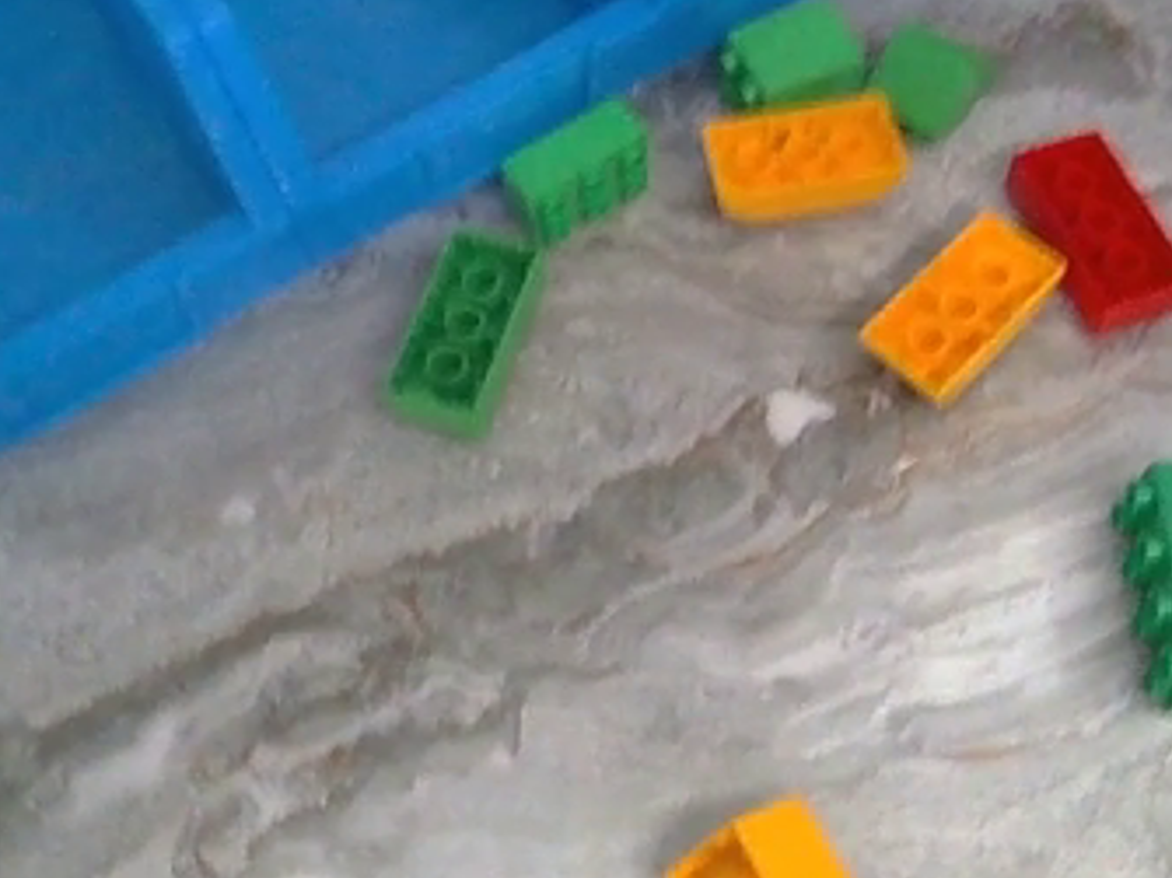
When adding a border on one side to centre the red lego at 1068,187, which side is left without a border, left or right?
left
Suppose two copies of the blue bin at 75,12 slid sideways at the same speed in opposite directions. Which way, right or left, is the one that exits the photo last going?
right
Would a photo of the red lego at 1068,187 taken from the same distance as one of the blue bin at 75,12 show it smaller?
yes
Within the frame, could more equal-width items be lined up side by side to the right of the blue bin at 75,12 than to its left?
yes
